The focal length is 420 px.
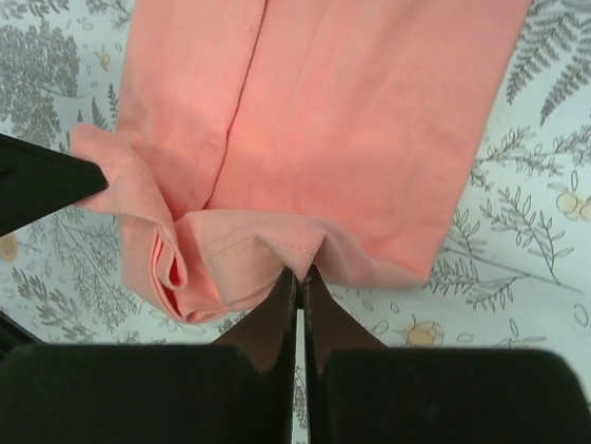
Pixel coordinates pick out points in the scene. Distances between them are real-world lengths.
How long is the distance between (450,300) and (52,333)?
1.058 ft

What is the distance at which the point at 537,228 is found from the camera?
0.199 metres

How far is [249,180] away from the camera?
0.836 feet

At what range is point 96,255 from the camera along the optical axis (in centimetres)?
32.4

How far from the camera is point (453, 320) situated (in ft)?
0.717

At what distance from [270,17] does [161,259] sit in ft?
0.510

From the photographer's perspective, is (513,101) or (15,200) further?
(513,101)

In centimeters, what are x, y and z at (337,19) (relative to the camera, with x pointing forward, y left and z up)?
(22.6, -2.3, 11.1)

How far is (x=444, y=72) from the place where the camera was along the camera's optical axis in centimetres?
20.8

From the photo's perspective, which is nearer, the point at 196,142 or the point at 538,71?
the point at 538,71

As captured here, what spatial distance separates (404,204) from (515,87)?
0.257ft

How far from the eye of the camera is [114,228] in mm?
314

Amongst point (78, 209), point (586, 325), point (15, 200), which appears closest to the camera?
point (15, 200)

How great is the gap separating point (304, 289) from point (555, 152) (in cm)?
15.4

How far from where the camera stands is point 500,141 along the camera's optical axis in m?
0.203

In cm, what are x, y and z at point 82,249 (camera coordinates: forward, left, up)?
(33.0, 16.8, -2.2)

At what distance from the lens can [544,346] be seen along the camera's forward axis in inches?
7.94

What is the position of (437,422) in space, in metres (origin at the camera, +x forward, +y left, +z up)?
(0.030, -0.010, -0.015)

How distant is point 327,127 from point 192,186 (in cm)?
9.2

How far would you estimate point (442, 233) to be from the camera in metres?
0.214

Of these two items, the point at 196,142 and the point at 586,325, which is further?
the point at 196,142

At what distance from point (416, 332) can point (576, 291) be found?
81 mm

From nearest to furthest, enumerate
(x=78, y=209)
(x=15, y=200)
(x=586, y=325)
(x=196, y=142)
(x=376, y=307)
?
(x=15, y=200)
(x=586, y=325)
(x=376, y=307)
(x=196, y=142)
(x=78, y=209)
